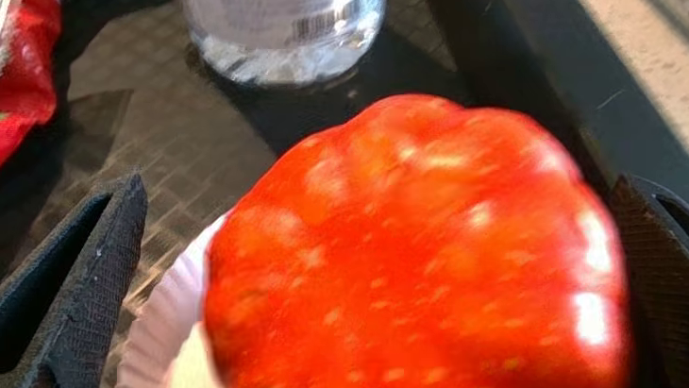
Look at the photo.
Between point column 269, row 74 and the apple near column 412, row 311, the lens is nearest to the apple near column 412, row 311.
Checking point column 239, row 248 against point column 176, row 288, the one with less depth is point column 239, row 248.
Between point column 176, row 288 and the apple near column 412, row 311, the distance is 7.5 cm.
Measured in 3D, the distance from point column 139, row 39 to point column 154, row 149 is 6.1 cm.
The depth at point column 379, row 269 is 10.0 cm.
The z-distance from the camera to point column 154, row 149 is 20.2 cm.
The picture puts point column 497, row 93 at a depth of 20.5 cm.
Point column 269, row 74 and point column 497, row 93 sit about 7.8 cm from each other.
